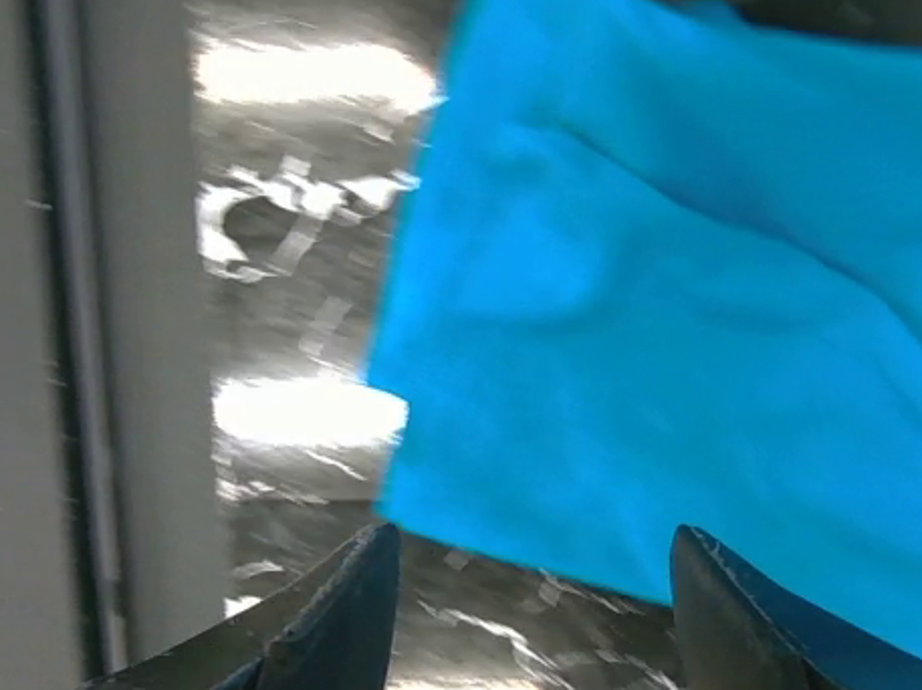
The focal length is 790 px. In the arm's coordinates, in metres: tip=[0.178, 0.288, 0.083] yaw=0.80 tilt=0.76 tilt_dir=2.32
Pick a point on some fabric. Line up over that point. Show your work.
Fabric: at (826, 303)
Where the gripper would land: (521, 488)
Gap right in the image ≈ 0.081 m
Gap up in the image ≈ 0.048 m
Image right, in the arm's axes = (cos(yaw), sin(yaw)) = (cos(0.80), sin(0.80)) = (0.697, 0.717)
Image up, in the arm's axes = (-sin(yaw), cos(yaw)) = (-0.717, 0.697)
Move = gap right × image right + gap up × image up = 0.081 × (0.697, 0.717) + 0.048 × (-0.717, 0.697) = (0.022, 0.092) m
Goal = tip + move = (0.178, 0.288) + (0.022, 0.092) = (0.200, 0.380) m
Length of the move = √(0.022² + 0.092²) = 0.095 m
Lined up before moving (within 0.02 m)? 0.095 ≥ 0.02, so no
